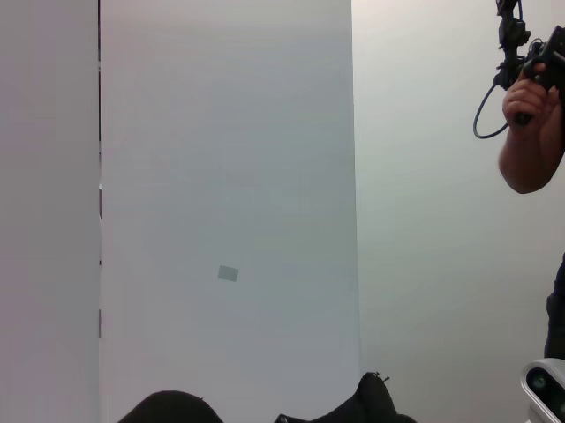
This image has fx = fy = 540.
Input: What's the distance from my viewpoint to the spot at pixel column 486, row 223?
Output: 166.4 centimeters
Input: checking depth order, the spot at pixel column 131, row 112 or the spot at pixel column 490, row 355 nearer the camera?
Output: the spot at pixel column 131, row 112
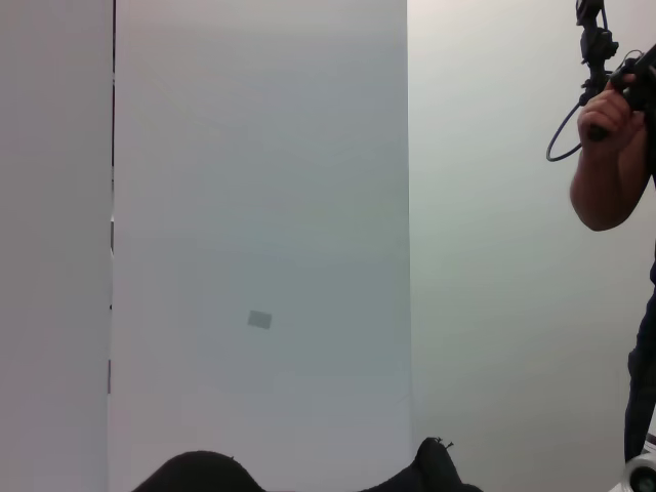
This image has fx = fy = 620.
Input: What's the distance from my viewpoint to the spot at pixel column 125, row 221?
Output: 84.2 centimeters
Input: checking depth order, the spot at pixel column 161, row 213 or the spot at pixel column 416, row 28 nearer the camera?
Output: the spot at pixel column 161, row 213
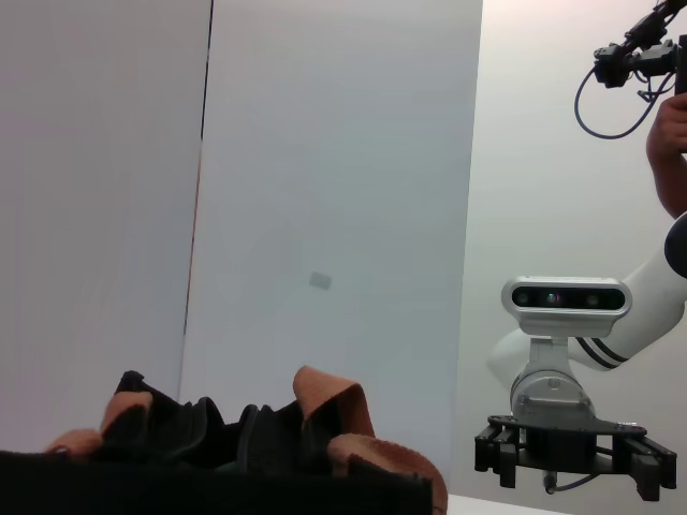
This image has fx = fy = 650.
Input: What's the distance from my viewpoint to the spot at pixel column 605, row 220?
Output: 148.1 centimeters
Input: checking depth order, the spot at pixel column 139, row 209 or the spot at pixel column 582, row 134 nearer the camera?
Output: the spot at pixel column 139, row 209
